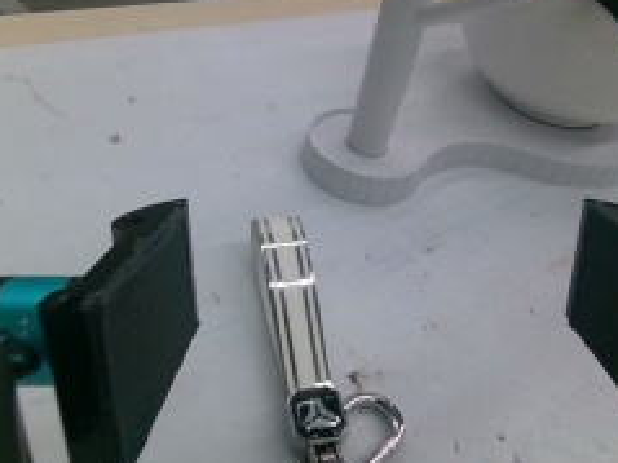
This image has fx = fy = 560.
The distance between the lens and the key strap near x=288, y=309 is one hundred eighty-six millimetres.
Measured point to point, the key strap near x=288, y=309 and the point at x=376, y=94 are one hundred eight millimetres apart.
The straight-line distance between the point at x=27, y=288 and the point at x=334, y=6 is three hundred eighty-three millimetres.
